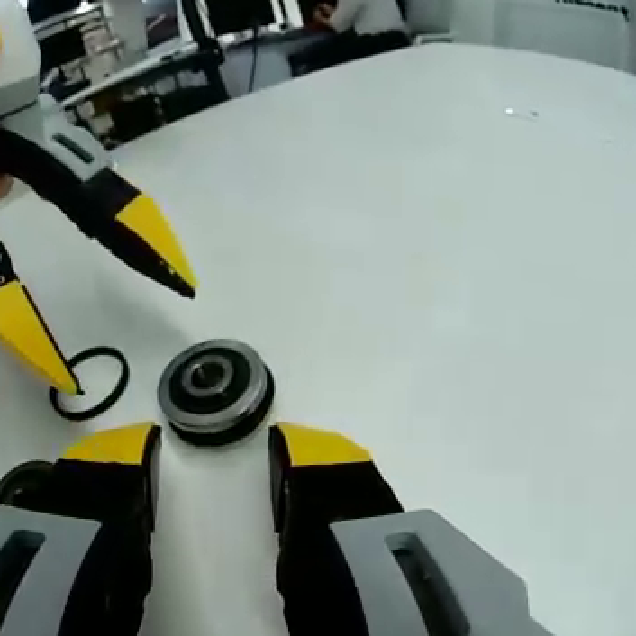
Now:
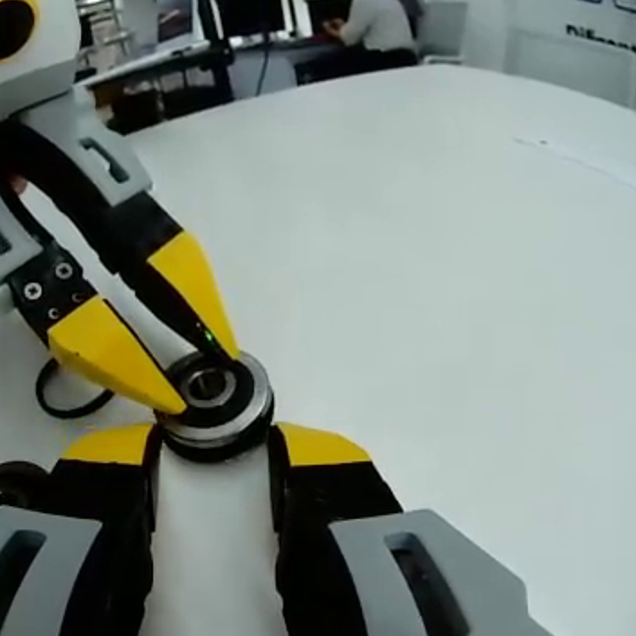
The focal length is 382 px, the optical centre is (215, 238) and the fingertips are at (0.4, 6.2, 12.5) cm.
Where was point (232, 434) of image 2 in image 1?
[231, 419]
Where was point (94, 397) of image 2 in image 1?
[104, 396]
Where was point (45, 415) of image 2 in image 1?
[61, 418]
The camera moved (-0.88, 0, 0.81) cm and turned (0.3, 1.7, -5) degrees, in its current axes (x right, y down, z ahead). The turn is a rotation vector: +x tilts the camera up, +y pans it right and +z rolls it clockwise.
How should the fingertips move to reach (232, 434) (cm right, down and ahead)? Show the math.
Match in image 1: (231, 419)
Lens distortion: noticeable, but triangulation still works here
Without the rotation = (231, 419) rotated by (-0.3, -1.7, 5) degrees = (204, 422)
Parallax in x = 204 - 232 = -28 px
Pixels from centre = 204 - 215 = -11 px
Depth = (focal length * move right - pixels from centre * move ahead) / parallax = (382 * (-0.88) - (-11) * 0.81) / (-28) = (-336.16 - (-8.91)) / (-28) = -327.25 / (-28) = 11.7 cm
Right of the camera ~ 0.6 cm
Down from the camera ~ 6.6 cm
Offset = (right, down, depth) - fingertips = (0.6, 6.6, 11.7) - (0.4, 6.2, 12.5) = (0.2, 0.4, -0.8) cm
Between the fingers? yes
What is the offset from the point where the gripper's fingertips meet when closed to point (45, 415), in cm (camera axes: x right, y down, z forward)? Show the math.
Match in image 1: (61, 418)
Lens distortion: noticeable, but triangulation still works here
Without the rotation = (61, 418) rotated by (-0.3, -1.7, 5) degrees = (32, 408)
Parallax in x = 32 - 45 = -13 px
Pixels from centre = 32 - 215 = -183 px
Depth = (focal length * move right - pixels from centre * move ahead) / parallax = (382 * (-0.88) - (-183) * 0.81) / (-13) = (-336.16 - (-148.23)) / (-13) = -187.93 / (-13) = 14.5 cm
Right of the camera ~ -7.5 cm
Down from the camera ~ 7.8 cm
Offset = (right, down, depth) - fingertips = (-7.5, 7.8, 14.5) - (0.4, 6.2, 12.5) = (-7.9, 1.6, 2.0) cm
Between the fingers? no
